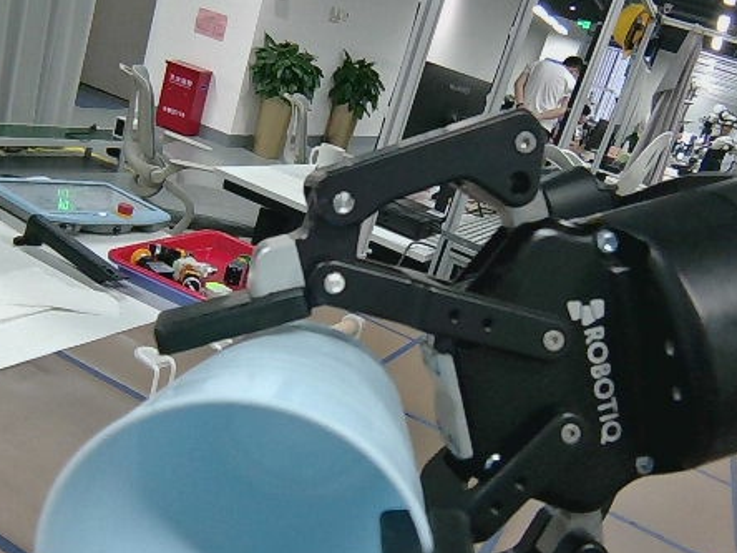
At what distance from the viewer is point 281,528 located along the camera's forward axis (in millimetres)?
202

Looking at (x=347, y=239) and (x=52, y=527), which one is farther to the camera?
(x=347, y=239)

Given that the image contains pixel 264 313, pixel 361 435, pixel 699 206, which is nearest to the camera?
pixel 361 435

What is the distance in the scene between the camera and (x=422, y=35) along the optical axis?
126.6cm

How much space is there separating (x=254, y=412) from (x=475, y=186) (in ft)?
0.280

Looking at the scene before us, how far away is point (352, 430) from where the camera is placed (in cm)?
14.4

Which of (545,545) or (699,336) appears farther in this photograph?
(545,545)

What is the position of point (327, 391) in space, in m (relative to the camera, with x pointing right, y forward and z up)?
(-0.008, 0.159, -0.024)

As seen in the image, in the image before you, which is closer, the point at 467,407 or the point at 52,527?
the point at 52,527

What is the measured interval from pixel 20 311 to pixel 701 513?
35.23 inches

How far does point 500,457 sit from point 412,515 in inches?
2.45

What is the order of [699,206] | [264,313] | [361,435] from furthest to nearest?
[699,206] > [264,313] > [361,435]

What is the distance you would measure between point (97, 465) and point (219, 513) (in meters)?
0.045

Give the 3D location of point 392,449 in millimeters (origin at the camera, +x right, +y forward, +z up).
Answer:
(5, 154, -35)

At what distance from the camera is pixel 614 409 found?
0.205 metres

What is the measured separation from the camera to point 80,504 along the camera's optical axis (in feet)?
0.528

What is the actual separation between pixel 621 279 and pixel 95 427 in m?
0.605

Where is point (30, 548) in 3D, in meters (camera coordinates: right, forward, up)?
(-0.236, 0.538, -0.190)

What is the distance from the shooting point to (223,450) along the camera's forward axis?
0.680 feet

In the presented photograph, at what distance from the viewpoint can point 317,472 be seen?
0.213 metres

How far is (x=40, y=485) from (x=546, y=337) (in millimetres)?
529

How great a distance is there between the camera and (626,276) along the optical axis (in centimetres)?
19.8

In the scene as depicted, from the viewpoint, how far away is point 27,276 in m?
1.135
